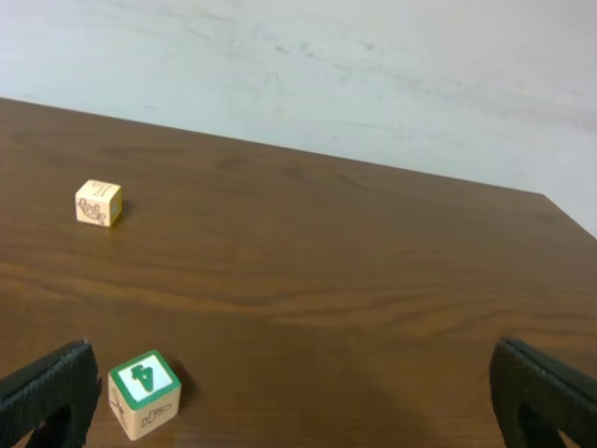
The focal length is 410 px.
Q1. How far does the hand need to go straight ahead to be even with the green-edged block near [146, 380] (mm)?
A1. Approximately 94 millimeters

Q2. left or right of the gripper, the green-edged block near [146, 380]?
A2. Left

